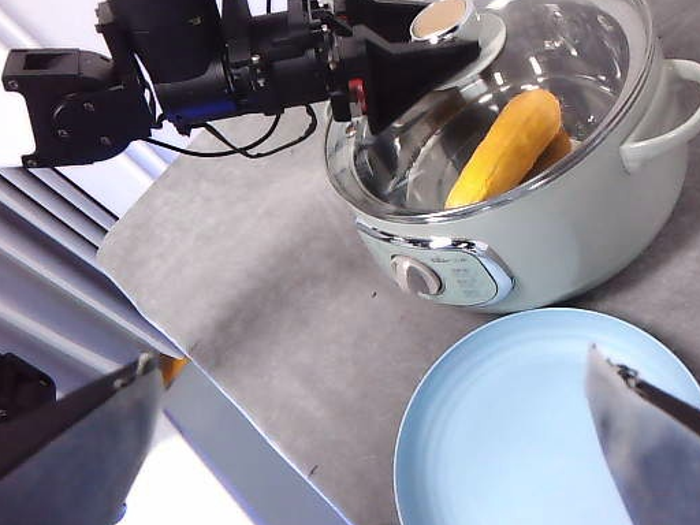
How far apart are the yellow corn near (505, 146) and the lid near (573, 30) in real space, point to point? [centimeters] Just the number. 10.0
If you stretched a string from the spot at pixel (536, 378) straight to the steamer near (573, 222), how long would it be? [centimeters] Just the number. 11.9
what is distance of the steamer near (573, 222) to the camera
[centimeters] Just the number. 37.2
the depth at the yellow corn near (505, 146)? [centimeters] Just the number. 45.3
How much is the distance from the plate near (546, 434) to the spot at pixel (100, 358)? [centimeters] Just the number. 157.1
